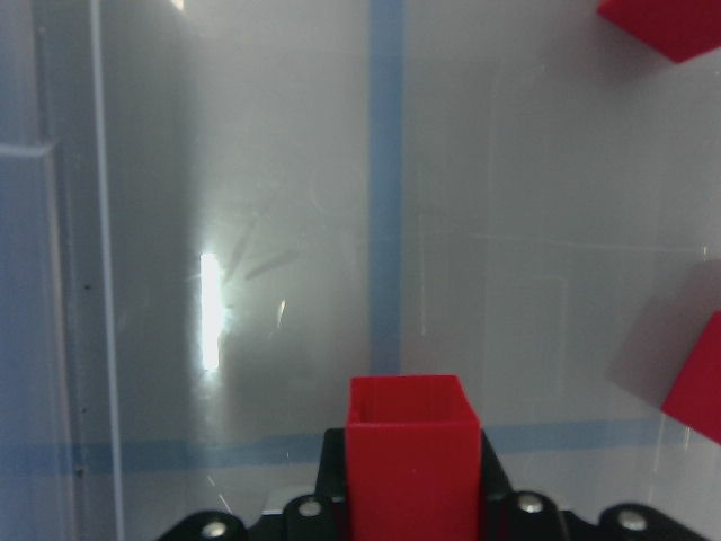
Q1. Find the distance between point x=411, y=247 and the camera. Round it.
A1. Somewhere near 6 in.

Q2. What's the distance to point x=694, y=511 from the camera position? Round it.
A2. Estimated at 7 in.

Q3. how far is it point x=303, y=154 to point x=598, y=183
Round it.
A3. Straight line: 4 in.

